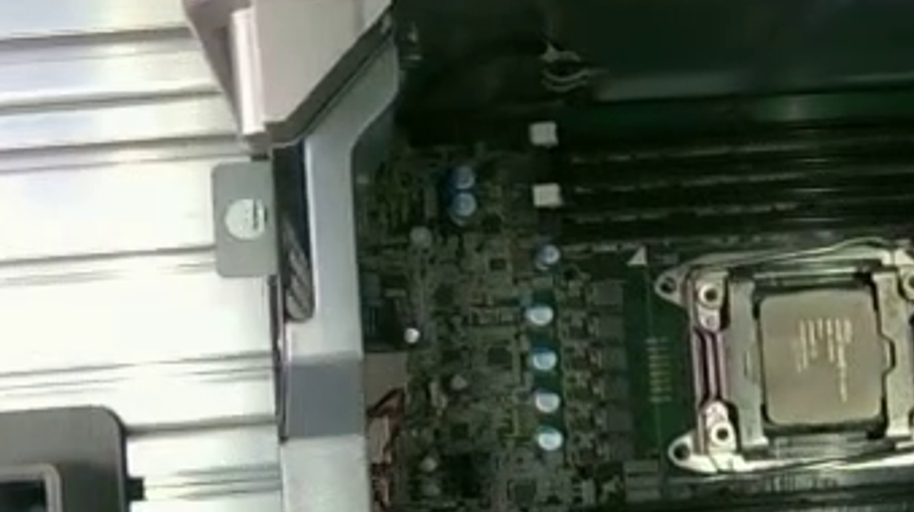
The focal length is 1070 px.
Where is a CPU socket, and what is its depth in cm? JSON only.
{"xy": [812, 340], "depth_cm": 35.3}
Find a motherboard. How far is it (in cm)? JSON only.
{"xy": [796, 419], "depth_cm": 35.1}
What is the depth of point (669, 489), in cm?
35.6
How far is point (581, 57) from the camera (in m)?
0.320
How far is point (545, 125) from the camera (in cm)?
34.2
